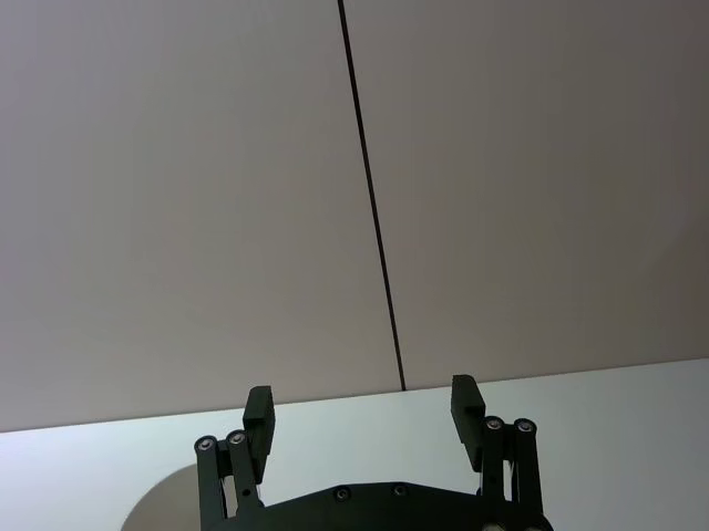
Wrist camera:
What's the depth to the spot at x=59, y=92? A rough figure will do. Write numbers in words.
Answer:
three hundred sixty-two millimetres
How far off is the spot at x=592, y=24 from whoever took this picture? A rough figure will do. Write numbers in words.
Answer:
three hundred nineteen millimetres
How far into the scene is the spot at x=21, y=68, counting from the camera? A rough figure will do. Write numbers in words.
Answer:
three hundred fifty-four millimetres
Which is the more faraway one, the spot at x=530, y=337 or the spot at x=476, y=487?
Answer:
the spot at x=530, y=337
